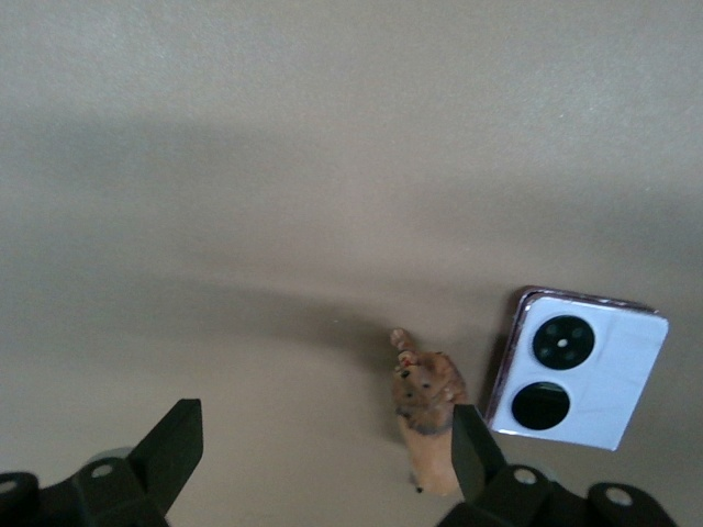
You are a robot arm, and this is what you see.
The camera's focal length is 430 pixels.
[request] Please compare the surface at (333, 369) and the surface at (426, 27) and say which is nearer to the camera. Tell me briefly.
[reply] The surface at (426, 27), it seems.
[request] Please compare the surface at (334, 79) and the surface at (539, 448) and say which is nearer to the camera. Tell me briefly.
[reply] The surface at (334, 79), it seems.
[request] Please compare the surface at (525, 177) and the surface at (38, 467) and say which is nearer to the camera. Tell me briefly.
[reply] The surface at (525, 177), it seems.
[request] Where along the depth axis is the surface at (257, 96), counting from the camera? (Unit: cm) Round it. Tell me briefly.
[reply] Approximately 21 centimetres.
